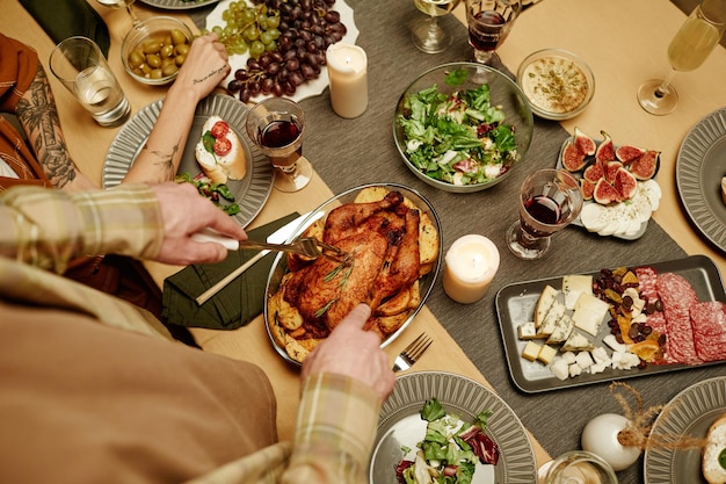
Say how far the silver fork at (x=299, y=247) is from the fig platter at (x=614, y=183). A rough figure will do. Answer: 48 cm
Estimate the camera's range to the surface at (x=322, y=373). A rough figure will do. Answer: 95 cm
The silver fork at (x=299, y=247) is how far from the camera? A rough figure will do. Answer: 112 cm
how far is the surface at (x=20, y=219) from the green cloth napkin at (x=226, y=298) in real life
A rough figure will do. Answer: 38 cm
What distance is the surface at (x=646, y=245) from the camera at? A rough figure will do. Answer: 121 cm
